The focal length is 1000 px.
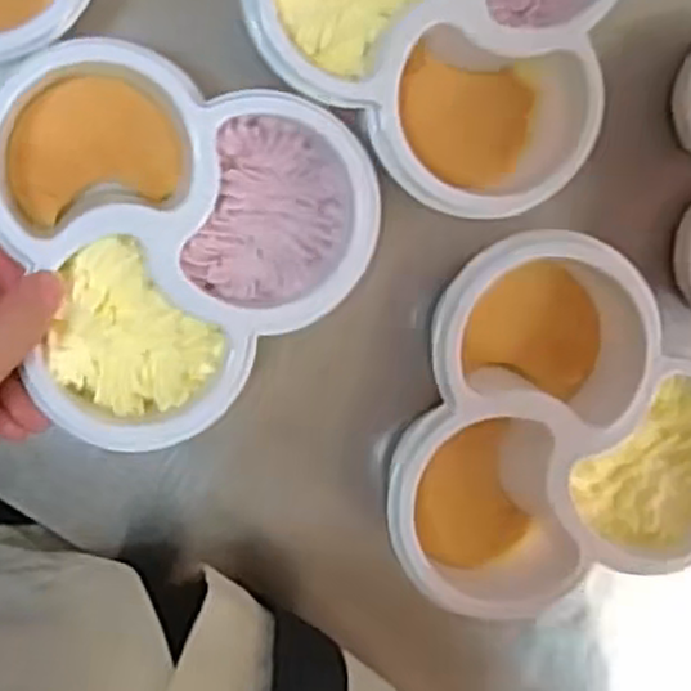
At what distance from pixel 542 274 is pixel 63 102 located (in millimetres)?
198

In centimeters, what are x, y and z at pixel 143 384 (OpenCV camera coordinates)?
(-7.5, 1.4, 36.3)

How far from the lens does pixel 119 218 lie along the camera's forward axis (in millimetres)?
343

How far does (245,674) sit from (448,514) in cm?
11.3

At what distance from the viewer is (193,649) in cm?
34.2

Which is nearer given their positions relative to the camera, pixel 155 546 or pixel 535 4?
pixel 535 4

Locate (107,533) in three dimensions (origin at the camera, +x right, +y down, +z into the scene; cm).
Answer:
(-9.9, 7.6, 41.0)

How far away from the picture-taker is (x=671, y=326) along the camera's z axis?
1.489 feet

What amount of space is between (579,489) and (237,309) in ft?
0.505

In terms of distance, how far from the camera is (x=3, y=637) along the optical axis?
1.128 ft

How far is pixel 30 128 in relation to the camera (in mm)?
353

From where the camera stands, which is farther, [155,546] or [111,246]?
[155,546]

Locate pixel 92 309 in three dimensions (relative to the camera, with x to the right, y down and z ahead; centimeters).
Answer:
(-9.3, -1.3, 35.5)

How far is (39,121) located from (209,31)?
0.265ft

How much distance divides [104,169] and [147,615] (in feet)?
0.527

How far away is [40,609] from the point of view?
35.9cm

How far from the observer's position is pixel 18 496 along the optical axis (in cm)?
39.0

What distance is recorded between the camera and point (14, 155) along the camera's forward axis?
0.354 meters

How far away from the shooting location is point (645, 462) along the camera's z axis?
0.427 metres

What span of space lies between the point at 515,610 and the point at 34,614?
175 mm
